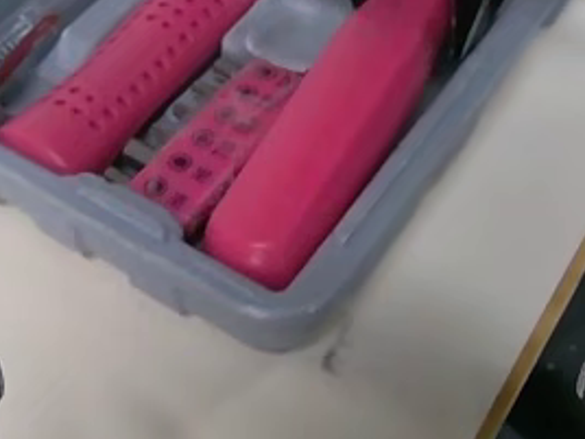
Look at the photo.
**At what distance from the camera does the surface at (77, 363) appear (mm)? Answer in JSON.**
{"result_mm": 165}

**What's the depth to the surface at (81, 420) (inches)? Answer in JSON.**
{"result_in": 6.2}

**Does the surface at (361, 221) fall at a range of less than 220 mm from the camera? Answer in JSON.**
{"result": true}

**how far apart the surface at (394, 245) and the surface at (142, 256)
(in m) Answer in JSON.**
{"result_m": 0.055}

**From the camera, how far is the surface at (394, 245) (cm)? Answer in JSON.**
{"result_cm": 18.6}

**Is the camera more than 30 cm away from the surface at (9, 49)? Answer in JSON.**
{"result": false}

